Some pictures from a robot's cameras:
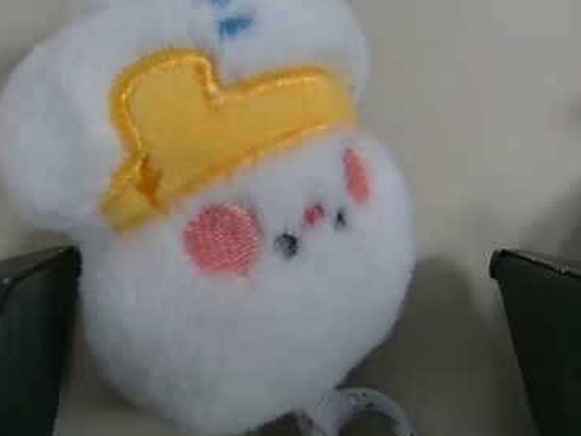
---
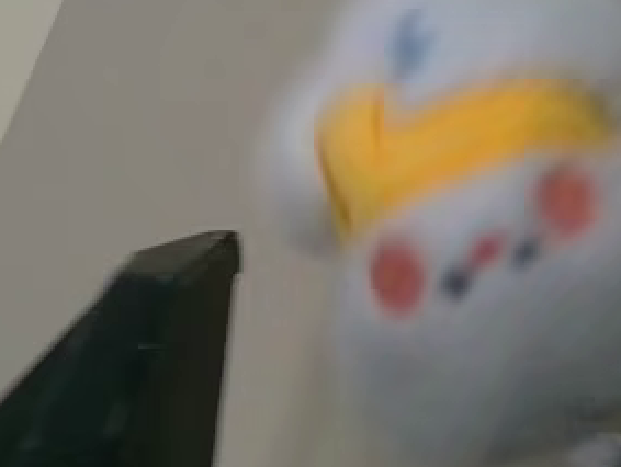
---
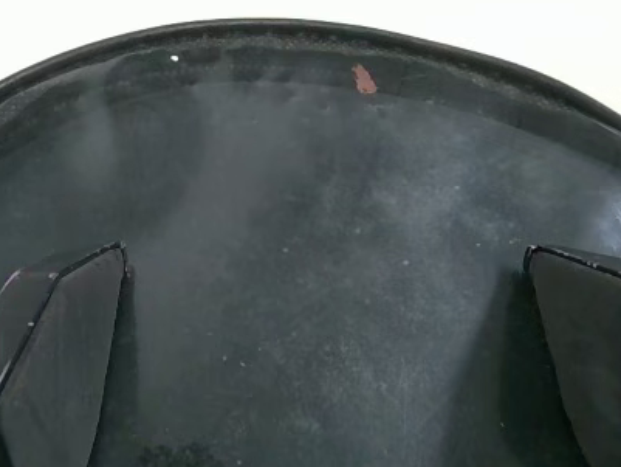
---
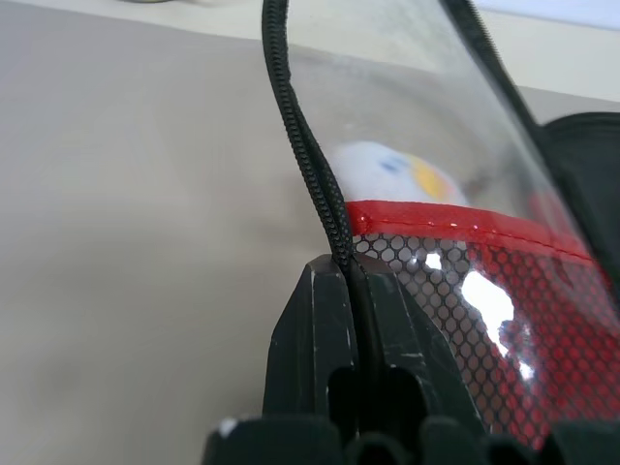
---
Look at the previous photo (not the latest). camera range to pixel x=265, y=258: 4.2 in
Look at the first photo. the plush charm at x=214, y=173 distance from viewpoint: 3.3 in
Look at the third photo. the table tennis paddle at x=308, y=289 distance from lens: 4.1 in
